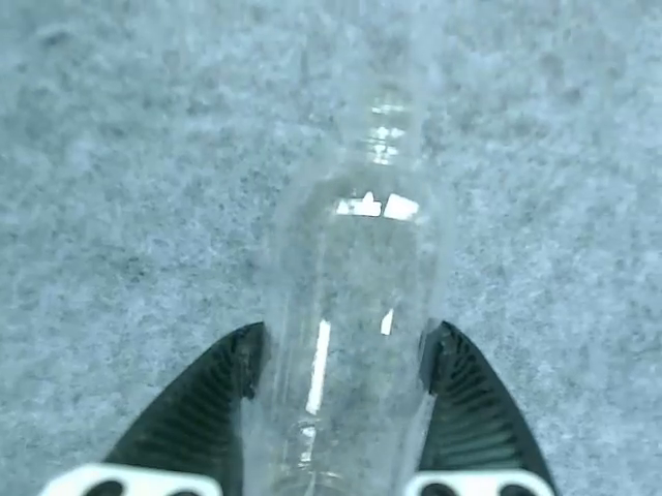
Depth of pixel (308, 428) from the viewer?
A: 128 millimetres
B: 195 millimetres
A: 128 millimetres
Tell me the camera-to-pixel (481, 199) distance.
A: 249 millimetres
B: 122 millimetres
B: 122 millimetres
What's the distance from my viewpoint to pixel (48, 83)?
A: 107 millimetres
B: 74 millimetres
A: 107 millimetres
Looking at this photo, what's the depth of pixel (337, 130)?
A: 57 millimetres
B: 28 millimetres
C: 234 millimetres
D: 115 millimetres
D: 115 millimetres
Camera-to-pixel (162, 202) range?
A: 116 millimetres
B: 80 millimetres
A: 116 millimetres
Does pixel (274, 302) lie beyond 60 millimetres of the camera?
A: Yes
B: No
A: Yes
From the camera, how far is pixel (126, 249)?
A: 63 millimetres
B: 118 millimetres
B: 118 millimetres
